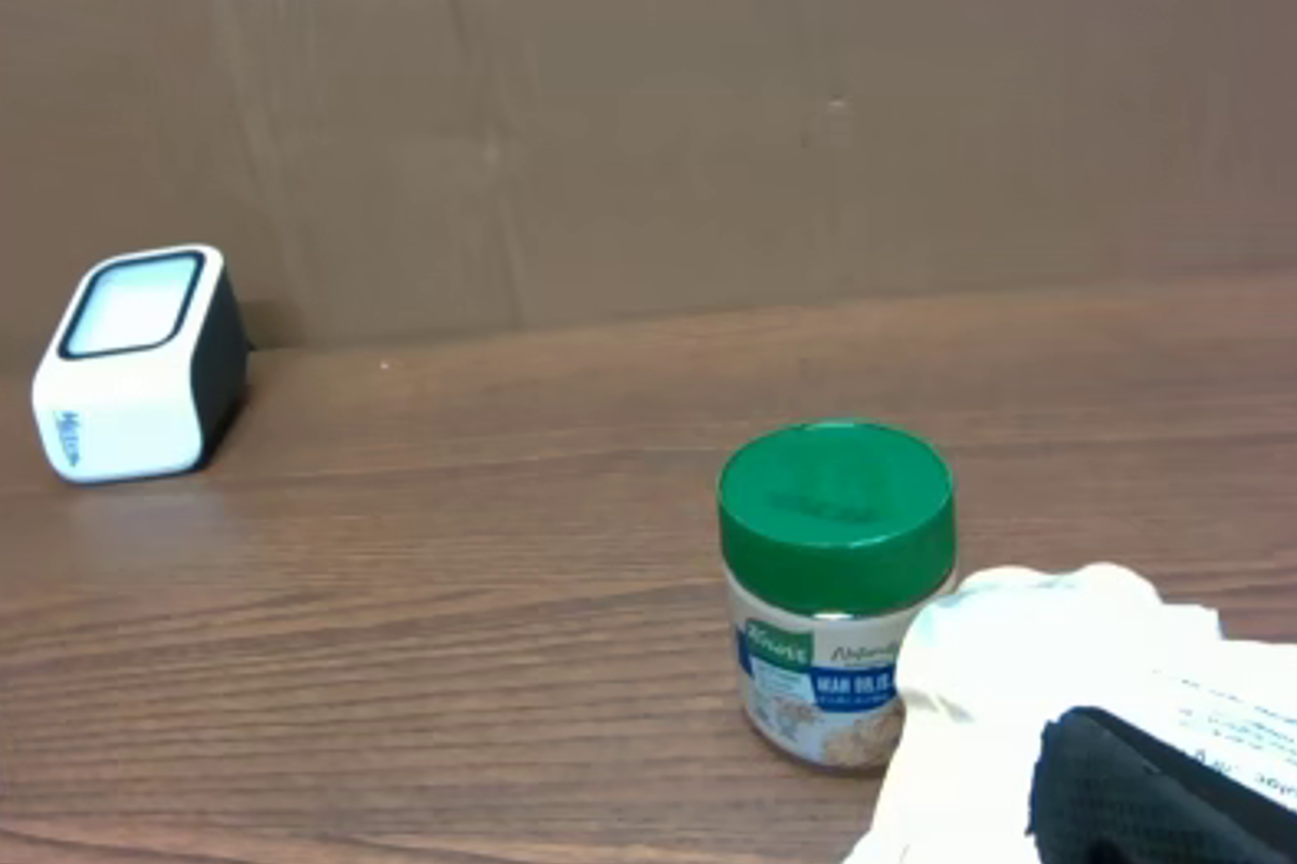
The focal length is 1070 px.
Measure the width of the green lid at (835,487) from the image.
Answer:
approx. 61 mm
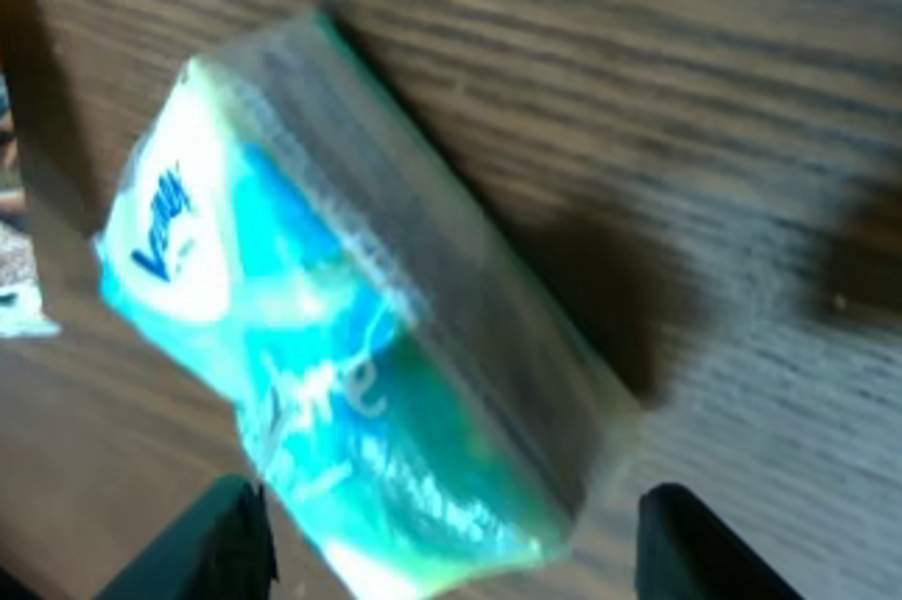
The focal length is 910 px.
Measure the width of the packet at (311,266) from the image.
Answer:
approx. 44 mm
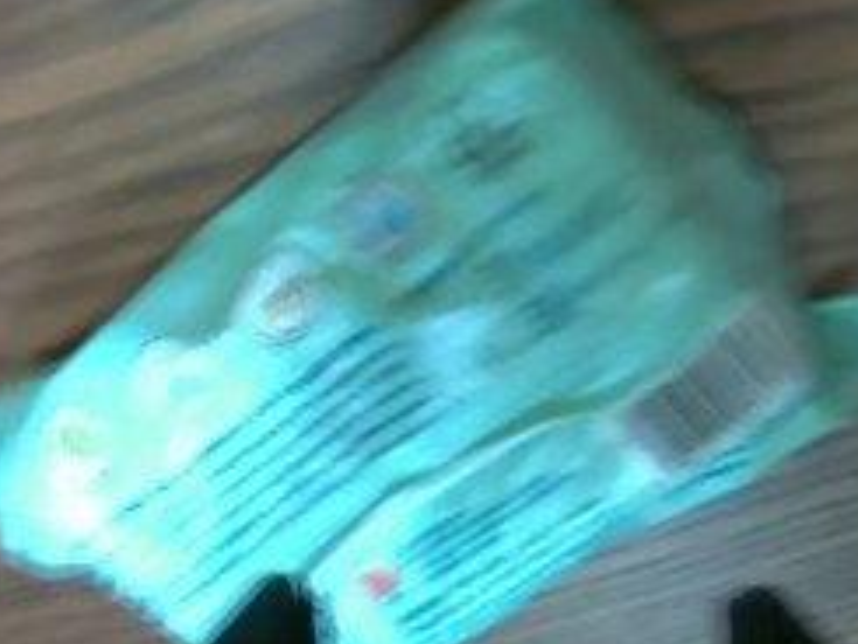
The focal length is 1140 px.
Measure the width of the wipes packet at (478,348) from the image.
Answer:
approx. 64 mm
